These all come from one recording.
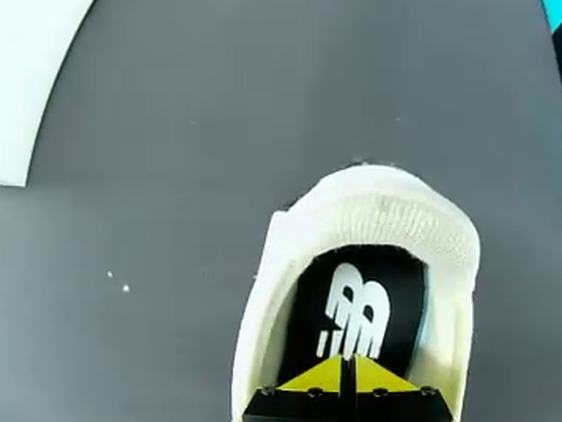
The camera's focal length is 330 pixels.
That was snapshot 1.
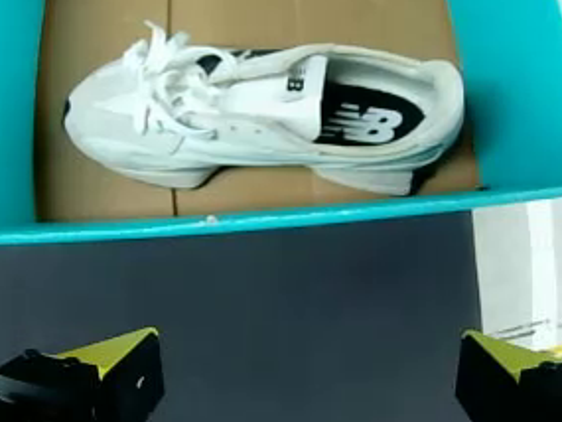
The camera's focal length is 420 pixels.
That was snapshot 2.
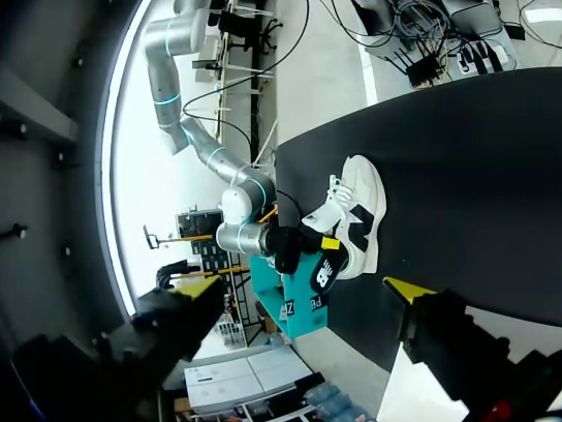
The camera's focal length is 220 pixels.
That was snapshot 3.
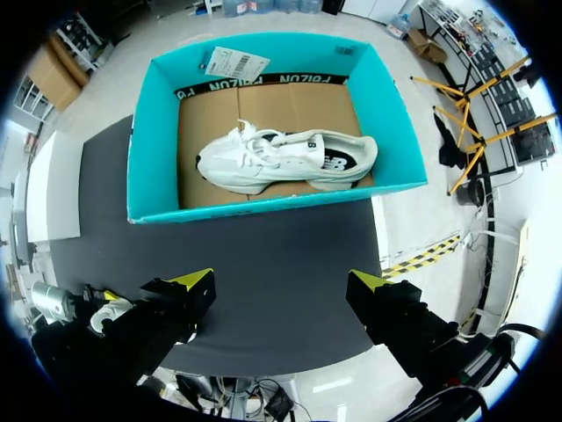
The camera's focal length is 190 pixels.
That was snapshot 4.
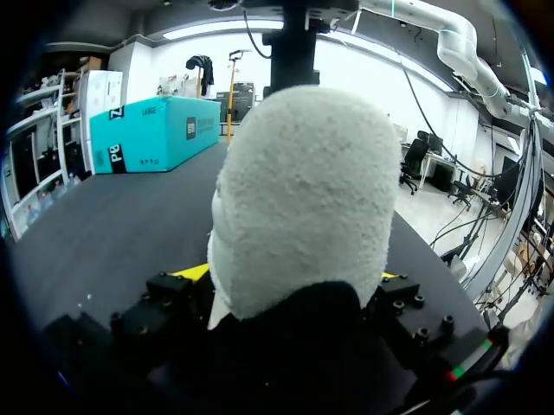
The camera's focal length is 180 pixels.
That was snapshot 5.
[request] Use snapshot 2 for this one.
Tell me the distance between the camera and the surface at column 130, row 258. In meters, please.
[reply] ~0.341m
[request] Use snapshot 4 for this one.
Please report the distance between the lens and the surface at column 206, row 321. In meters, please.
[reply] ~0.315m
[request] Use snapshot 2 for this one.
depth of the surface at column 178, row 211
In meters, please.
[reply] ~0.333m
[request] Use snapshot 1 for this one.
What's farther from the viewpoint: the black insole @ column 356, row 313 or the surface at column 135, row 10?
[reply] The surface at column 135, row 10
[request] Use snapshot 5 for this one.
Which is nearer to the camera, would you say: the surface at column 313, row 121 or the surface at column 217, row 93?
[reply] The surface at column 313, row 121
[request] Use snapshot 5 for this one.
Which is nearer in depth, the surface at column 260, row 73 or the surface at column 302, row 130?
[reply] The surface at column 302, row 130
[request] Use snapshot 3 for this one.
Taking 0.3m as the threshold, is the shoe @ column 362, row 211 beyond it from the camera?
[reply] Yes
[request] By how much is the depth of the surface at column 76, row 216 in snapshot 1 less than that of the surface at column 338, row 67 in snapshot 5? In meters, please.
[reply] 2.183m
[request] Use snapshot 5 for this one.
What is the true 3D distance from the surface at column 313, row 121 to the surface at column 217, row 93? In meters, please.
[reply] ~3.035m
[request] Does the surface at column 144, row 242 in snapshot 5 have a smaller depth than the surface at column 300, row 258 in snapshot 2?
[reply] Yes
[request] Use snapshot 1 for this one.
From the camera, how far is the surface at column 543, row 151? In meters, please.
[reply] ~0.175m
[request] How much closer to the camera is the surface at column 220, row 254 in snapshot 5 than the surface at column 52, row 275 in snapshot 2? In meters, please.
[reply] 0.282m
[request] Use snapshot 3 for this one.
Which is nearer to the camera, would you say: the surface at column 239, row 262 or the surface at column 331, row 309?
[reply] The surface at column 331, row 309
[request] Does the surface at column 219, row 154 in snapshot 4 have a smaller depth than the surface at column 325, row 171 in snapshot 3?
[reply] Yes
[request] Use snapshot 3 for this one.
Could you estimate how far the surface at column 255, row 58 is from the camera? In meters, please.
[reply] ~3.174m
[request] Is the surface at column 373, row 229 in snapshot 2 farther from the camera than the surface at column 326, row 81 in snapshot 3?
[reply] No
